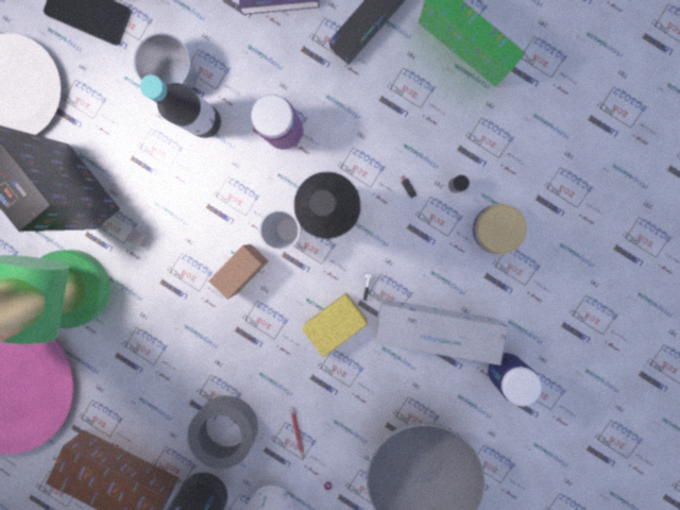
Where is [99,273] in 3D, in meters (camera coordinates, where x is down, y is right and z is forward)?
(0.032, -0.419, 0.904)

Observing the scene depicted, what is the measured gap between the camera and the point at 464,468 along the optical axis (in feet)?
2.958

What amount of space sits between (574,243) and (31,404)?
1014 mm

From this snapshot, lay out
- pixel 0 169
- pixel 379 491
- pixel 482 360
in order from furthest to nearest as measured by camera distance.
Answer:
1. pixel 379 491
2. pixel 482 360
3. pixel 0 169

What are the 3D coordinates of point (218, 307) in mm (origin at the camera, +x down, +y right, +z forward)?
(94, -218, 929)

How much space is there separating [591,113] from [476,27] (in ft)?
0.855

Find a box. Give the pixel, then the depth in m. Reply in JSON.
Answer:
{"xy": [49, 185], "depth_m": 0.753}

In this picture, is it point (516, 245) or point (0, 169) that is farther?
point (516, 245)

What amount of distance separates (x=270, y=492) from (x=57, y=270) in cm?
51.5

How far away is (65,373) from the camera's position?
3.058 ft

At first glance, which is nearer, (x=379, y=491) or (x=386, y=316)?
(x=386, y=316)

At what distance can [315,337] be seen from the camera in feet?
2.906

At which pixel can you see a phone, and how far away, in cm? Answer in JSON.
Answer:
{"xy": [91, 17], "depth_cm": 89.9}

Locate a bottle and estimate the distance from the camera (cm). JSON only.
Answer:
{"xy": [327, 205], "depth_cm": 59.9}

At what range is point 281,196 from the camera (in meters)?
0.912

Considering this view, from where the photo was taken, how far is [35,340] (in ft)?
2.549

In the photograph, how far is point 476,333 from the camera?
0.839 meters

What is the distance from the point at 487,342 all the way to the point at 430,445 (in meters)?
0.228

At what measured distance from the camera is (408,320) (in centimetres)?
84.3

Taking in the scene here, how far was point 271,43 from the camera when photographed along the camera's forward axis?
896 mm
